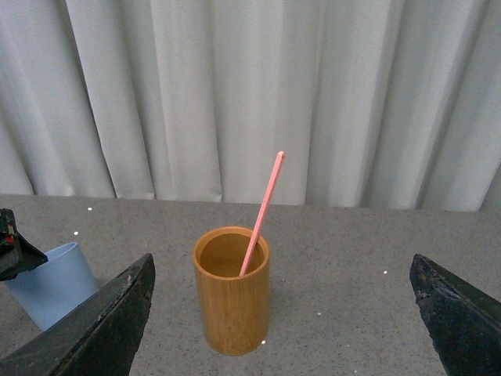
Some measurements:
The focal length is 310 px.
left-right and up-down from the gripper axis to the blue cup	23 centimetres to the left; 20 centimetres down
the blue cup camera distance	34 centimetres
